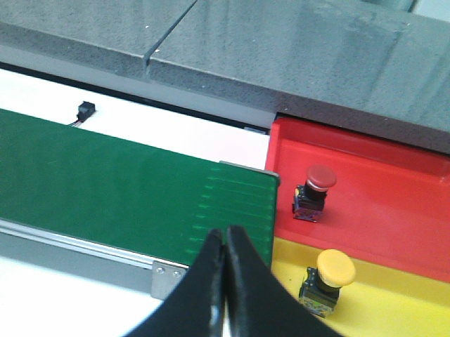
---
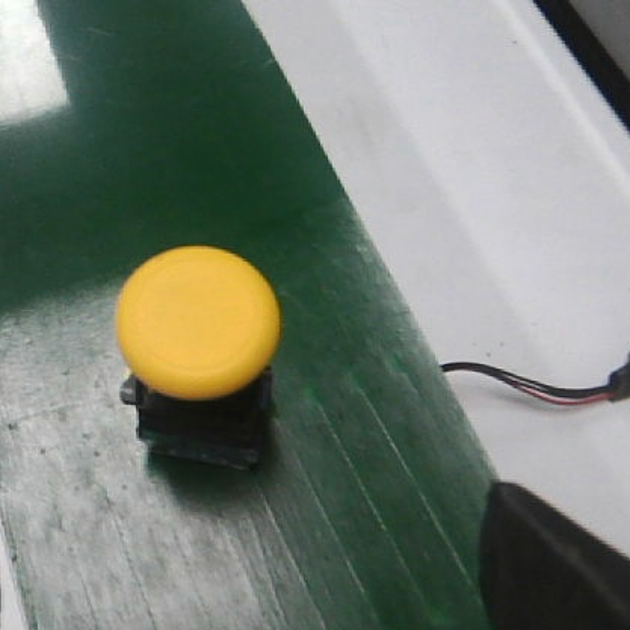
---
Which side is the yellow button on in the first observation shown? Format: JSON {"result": "right"}
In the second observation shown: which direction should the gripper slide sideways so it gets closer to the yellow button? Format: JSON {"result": "left"}
